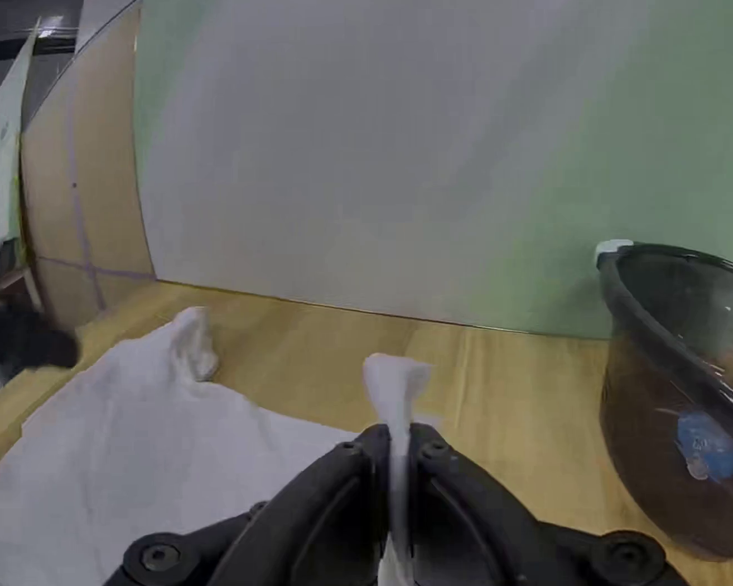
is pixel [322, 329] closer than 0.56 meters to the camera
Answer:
Yes
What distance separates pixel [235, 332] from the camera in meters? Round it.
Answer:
0.43
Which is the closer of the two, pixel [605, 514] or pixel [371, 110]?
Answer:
pixel [605, 514]
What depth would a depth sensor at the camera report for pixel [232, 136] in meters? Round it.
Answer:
0.42
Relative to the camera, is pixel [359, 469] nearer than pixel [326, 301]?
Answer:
Yes
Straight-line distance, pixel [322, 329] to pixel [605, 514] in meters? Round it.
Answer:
0.38
